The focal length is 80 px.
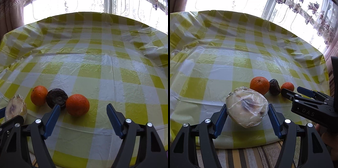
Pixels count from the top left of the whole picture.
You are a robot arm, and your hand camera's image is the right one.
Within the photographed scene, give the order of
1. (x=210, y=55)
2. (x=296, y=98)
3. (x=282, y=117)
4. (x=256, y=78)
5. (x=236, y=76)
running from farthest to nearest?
(x=210, y=55) > (x=236, y=76) > (x=256, y=78) > (x=296, y=98) > (x=282, y=117)

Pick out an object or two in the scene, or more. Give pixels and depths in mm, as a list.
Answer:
- plastic-wrapped fruit [246, 107]: 104 mm

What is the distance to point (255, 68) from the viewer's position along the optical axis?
0.242m

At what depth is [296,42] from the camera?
51.0cm

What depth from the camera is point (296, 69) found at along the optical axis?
1.191 feet

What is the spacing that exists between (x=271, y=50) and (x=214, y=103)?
39.9cm

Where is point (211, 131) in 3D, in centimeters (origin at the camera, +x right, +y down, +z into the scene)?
(-3.9, 4.4, 5.7)

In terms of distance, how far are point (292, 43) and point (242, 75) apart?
52.7 centimetres

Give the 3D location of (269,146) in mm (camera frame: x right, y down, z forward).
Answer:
(31, 112, 111)

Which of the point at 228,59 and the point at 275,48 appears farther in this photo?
the point at 275,48

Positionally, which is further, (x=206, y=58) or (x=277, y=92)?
(x=206, y=58)

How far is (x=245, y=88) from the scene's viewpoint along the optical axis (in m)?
0.127

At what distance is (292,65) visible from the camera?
0.381 metres

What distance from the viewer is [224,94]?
15.1 centimetres

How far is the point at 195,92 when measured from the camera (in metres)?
0.128

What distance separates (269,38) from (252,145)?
22.34 inches

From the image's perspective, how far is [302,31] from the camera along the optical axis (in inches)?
21.97

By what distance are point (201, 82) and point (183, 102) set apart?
2.45 inches
